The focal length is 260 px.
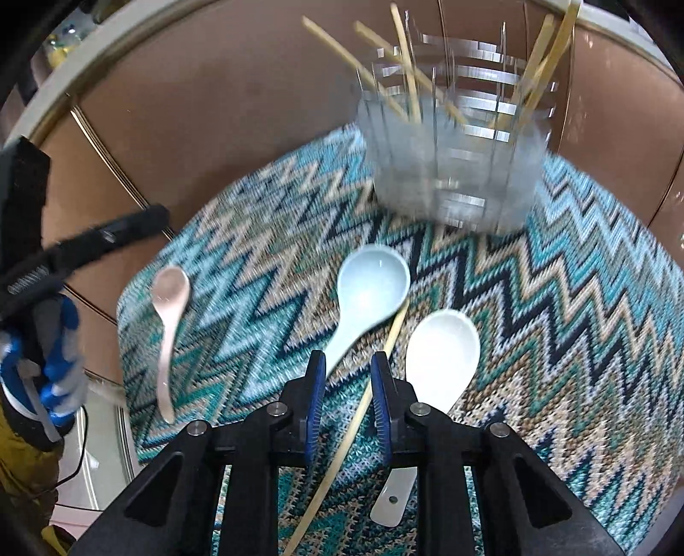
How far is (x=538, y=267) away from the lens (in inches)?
6.67

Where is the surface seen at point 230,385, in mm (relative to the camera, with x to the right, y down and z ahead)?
(-87, 70, 174)

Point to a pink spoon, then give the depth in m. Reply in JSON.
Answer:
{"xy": [171, 291], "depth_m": 0.220}

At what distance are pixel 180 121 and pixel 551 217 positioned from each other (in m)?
0.45

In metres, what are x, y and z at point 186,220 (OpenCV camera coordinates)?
(-0.265, -0.117, 0.362)

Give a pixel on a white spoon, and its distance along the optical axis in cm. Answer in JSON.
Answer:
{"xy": [442, 351], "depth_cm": 14.5}

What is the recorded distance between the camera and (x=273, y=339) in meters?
0.19

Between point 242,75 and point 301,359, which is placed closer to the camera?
point 301,359

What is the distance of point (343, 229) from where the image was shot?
0.23 m

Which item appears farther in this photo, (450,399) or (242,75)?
(242,75)

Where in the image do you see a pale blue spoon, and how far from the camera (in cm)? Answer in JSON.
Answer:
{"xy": [372, 282], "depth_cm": 17.7}

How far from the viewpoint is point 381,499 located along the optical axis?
11.1 cm

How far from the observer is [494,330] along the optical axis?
155 mm

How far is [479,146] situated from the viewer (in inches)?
5.18

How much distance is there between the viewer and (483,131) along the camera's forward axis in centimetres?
12.1

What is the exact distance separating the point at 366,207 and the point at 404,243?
59 millimetres

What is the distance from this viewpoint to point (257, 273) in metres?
0.22

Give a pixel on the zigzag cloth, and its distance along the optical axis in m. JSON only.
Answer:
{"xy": [556, 300], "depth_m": 0.152}

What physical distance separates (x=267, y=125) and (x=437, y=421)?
39.7 centimetres

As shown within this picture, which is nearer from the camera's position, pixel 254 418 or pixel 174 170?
pixel 254 418

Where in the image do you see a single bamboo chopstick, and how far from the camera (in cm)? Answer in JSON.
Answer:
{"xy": [358, 417], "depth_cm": 14.4}

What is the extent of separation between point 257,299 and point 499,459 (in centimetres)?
19.9
